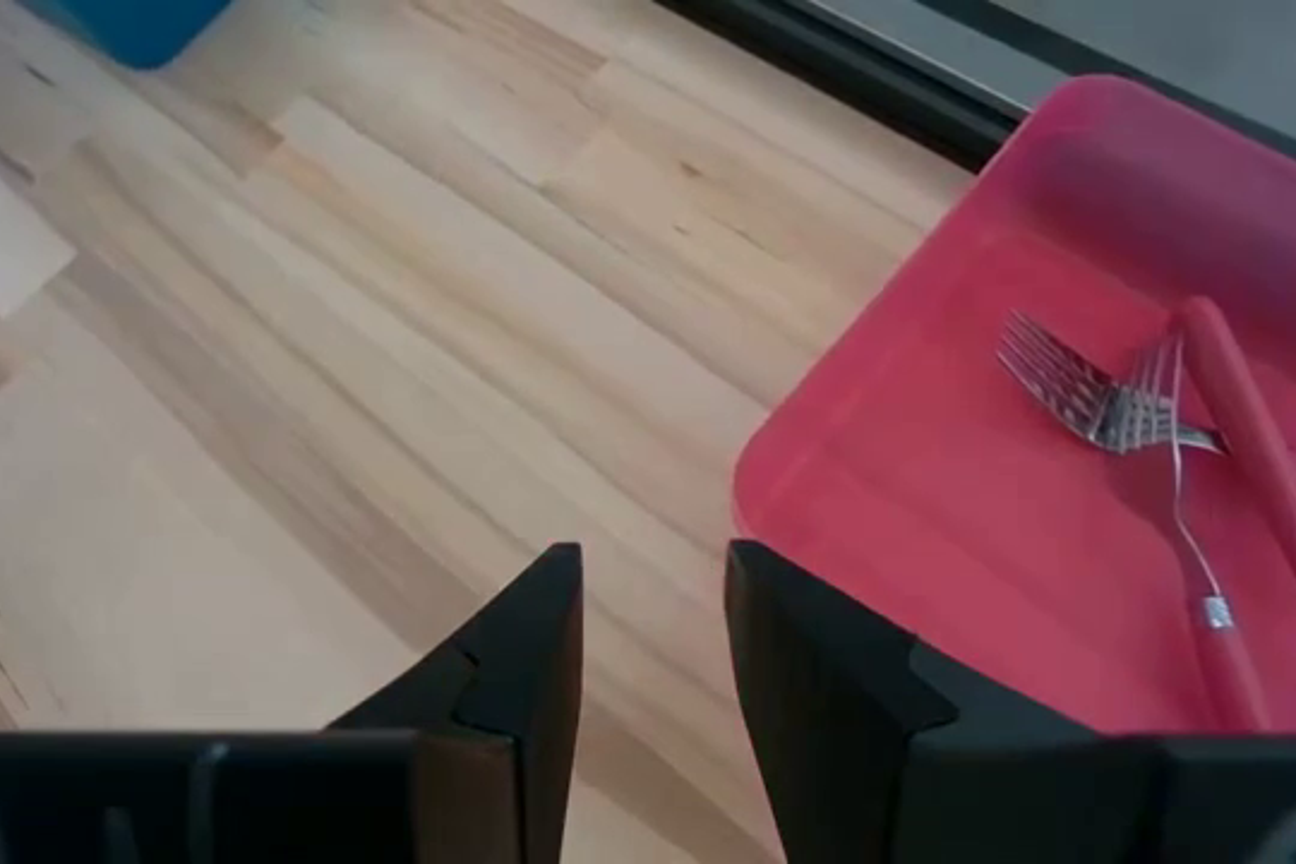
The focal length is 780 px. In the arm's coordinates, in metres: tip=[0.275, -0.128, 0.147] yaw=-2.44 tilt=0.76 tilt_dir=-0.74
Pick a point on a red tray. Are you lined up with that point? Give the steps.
Red tray: pixel (918, 483)
Going straight down, the gripper lands at: (680, 674)
Gap right in the image ≈ 0.084 m
Gap up in the image ≈ 0.062 m
Image right, in the arm's axes = (cos(yaw), sin(yaw)) = (cos(-2.44), sin(-2.44)) = (-0.764, -0.645)
Image up, in the arm's axes = (-sin(yaw), cos(yaw)) = (0.645, -0.764)
Move = gap right * image right + gap up * image up = 0.084 * (-0.764, -0.645) + 0.062 * (0.645, -0.764) = (-0.024, -0.102) m
New position = tip + move = (0.275, -0.128) + (-0.024, -0.102) = (0.251, -0.230) m
Distance to move = sqrt((-0.024)^2 + (-0.102)^2) = 0.105 m
Lined up (within 0.02 m)? 0.105 >= 0.02, so no
